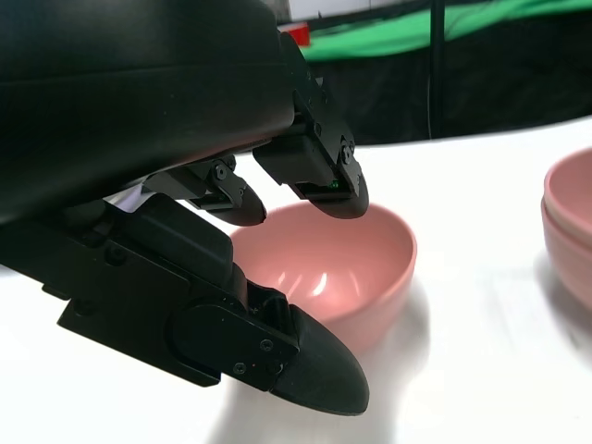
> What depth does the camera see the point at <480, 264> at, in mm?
264mm
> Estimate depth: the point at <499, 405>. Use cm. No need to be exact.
17cm
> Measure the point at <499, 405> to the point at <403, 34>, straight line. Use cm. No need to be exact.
70cm
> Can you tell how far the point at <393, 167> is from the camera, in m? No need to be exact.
0.44m
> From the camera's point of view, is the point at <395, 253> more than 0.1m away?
Yes
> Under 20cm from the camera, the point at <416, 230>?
No
